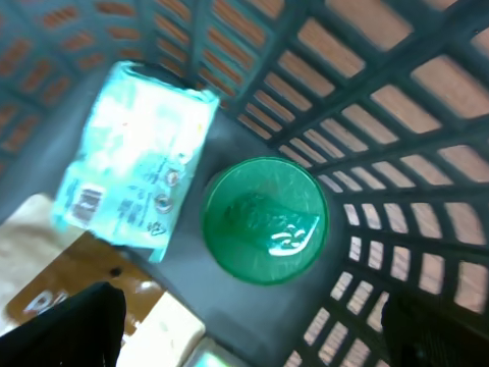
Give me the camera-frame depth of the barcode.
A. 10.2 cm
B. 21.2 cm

B

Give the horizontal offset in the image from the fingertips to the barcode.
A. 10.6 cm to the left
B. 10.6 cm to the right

A

